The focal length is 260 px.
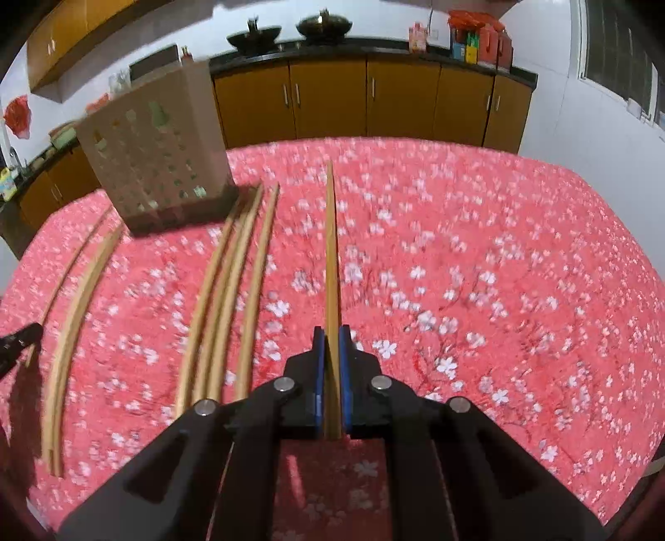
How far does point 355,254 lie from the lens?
0.180 meters

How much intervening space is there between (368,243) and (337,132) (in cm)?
127.6

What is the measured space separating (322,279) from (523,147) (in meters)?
1.983

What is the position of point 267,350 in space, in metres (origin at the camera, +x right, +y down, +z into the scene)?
(-0.036, 0.044, 0.135)

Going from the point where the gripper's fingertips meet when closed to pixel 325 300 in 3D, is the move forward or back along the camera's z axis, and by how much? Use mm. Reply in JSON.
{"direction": "forward", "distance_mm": 27}

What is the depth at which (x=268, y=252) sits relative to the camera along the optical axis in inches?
7.30

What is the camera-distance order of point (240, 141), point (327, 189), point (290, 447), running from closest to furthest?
1. point (290, 447)
2. point (327, 189)
3. point (240, 141)

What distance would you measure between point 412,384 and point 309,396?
6.8 centimetres

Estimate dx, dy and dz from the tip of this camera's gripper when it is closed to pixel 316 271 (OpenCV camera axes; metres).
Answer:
(-0.011, -0.037, 0.042)

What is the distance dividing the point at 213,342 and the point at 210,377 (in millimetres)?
22

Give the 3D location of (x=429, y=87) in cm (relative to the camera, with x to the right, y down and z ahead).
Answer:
(53.3, -99.8, 104.2)

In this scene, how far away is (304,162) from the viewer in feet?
0.916

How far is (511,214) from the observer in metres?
0.214

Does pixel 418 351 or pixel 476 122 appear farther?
pixel 476 122

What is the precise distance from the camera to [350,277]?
167 mm

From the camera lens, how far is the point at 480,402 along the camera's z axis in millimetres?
107

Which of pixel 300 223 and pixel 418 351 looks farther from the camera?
pixel 300 223

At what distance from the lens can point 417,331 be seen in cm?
13.9

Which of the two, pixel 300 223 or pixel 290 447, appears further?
pixel 300 223

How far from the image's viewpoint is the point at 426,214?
21.0cm

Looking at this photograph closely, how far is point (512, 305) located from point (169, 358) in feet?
0.752

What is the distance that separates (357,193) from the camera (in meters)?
0.233

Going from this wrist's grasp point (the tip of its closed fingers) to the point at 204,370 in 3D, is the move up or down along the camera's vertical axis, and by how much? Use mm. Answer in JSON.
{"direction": "down", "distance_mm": 19}

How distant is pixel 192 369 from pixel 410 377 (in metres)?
0.122

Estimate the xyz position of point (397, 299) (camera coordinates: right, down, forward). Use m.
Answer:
(0.041, 0.017, 0.154)

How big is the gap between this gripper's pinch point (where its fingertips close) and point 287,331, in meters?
0.030

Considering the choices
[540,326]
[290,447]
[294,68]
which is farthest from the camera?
[294,68]
